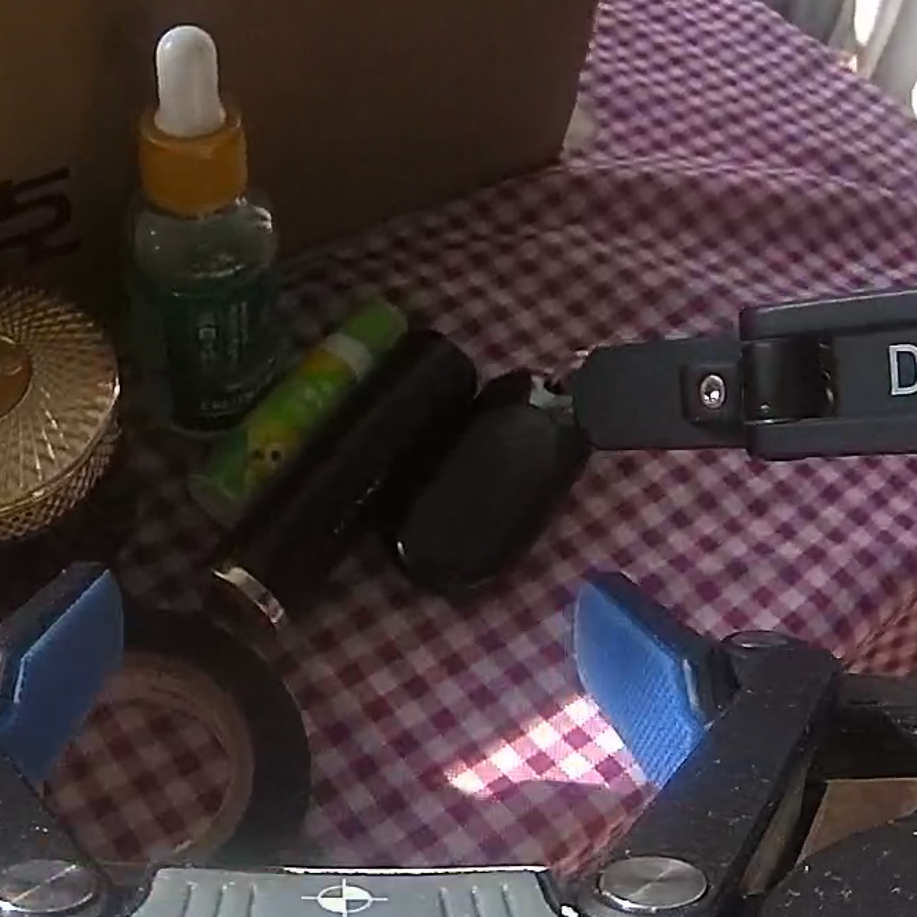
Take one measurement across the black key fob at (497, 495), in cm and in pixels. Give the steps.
True span ≈ 2.6 cm
Edges: (442, 455), (544, 529)
Apparent span = √((544 - 442)² + (529 - 455)²) = 126 px
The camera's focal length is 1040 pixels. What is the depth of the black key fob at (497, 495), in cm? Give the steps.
Depth = focal length × true span / apparent span = 1040 × 2.6 / 126 = 21.5 cm
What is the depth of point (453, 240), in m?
0.275
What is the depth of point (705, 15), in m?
0.370
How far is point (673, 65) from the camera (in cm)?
34.3
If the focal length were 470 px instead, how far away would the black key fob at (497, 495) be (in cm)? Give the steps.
Depth = focal length × true span / apparent span = 470 × 2.6 / 126 = 9.7 cm
